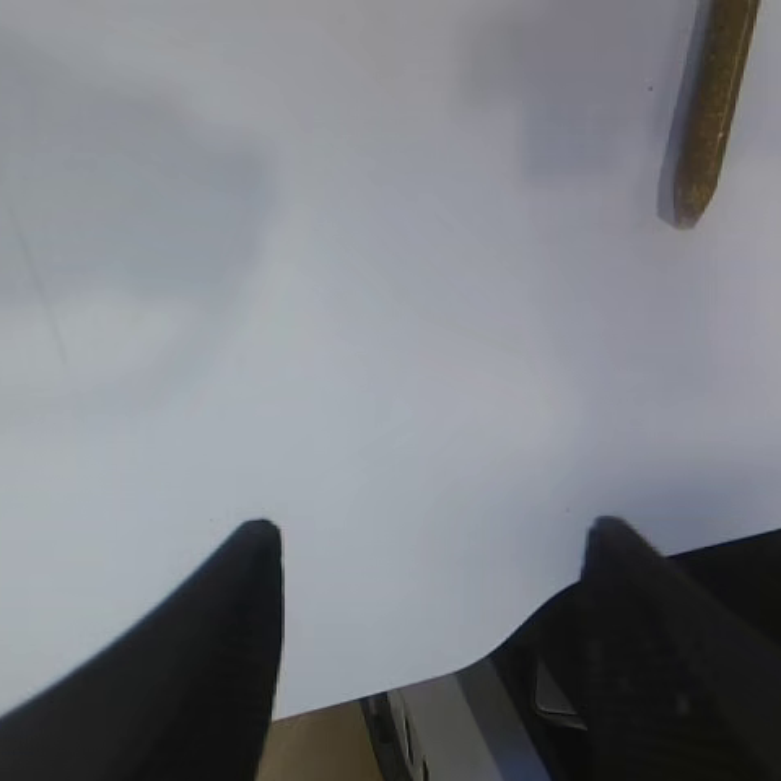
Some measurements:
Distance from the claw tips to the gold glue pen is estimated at 8 in.
